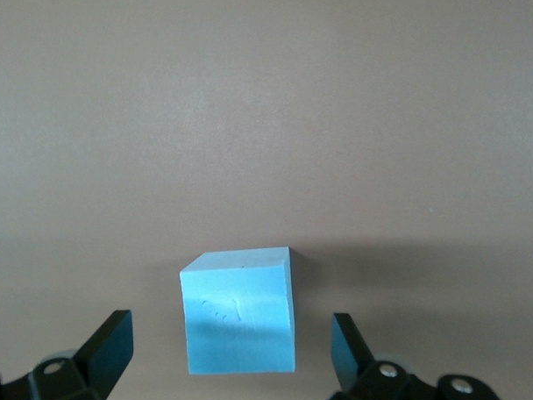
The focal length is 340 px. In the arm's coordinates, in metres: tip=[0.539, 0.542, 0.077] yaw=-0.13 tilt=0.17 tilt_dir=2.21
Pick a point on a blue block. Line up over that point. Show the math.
Blue block: pixel (238, 310)
Going straight down, the gripper lands at: (241, 307)
Offset right in the picture ~ -0.002 m
Offset up in the picture ~ -0.002 m
Picture right, in the arm's axes = (cos(yaw), sin(yaw)) = (cos(-0.13), sin(-0.13)) = (0.992, -0.130)
Picture up, in the arm's axes = (-sin(yaw), cos(yaw)) = (0.130, 0.992)
Move = offset right * picture right + offset up * picture up = -0.002 * (0.992, -0.130) + (-0.002) * (0.130, 0.992) = (-0.002, -0.002) m
Goal = tip + move = (0.539, 0.542) + (-0.002, -0.002) = (0.537, 0.540) m
Length of the move = sqrt((-0.002)**2 + (-0.002)**2) = 0.003 m
Lined up before moving (within 0.02 m)? 0.003 < 0.02, so yes
